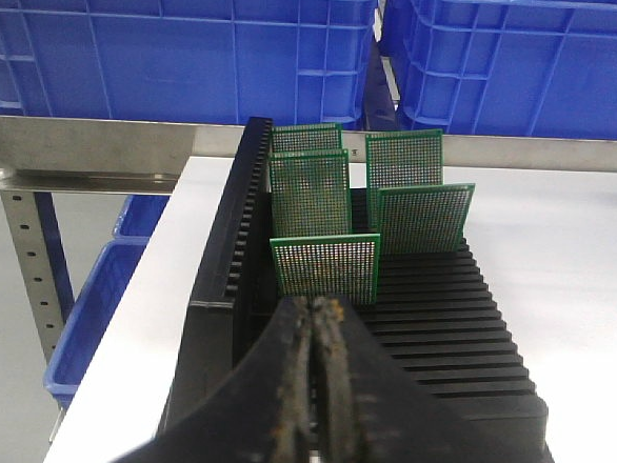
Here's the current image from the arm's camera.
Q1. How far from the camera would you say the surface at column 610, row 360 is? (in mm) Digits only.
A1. 344

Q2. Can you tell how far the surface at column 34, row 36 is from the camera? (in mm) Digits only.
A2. 511

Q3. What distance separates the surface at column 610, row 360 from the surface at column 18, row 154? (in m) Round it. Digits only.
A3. 0.60

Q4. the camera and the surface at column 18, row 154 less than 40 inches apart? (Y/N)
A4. Y.

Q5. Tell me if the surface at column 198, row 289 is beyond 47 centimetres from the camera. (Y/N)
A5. N.

